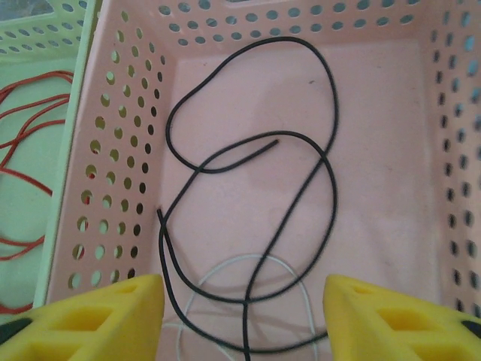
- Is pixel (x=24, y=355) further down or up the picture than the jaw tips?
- Down.
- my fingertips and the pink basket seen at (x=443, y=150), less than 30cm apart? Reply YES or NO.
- YES.
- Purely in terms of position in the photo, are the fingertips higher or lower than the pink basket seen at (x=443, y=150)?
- Lower.
